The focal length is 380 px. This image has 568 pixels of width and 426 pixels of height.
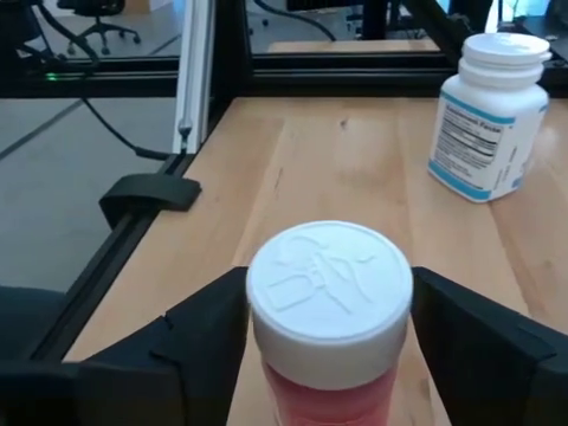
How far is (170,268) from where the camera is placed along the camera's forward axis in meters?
0.200

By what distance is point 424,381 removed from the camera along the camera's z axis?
5.57 inches

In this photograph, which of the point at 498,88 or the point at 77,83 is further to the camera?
the point at 77,83

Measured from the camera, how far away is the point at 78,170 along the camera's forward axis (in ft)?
5.286

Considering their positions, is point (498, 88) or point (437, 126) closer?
point (498, 88)

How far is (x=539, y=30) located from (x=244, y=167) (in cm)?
36.4

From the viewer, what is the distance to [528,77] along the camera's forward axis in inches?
7.12

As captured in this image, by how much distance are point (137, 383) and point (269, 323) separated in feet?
0.118

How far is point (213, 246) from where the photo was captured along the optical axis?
0.209 meters

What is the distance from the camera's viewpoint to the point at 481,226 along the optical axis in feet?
0.671

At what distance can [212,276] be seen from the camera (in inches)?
7.60

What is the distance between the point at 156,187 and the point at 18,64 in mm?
283

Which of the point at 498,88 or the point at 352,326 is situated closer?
the point at 352,326

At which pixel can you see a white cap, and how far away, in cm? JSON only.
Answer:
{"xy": [330, 296], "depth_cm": 8.1}

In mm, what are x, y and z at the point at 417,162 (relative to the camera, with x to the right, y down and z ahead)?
(91, -34, 259)

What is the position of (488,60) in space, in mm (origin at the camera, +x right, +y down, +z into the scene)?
(99, -74, 182)

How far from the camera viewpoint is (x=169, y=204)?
23.5 centimetres

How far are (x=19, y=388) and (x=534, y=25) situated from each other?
0.531 meters
